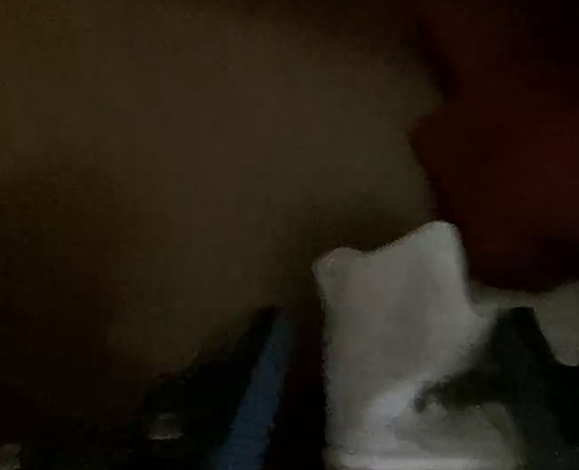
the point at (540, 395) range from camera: 8 centimeters
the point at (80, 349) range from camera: 15 centimeters
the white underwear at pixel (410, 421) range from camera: 10 centimeters
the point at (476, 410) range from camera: 10 centimeters
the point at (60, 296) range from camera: 16 centimeters
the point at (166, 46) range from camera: 15 centimeters
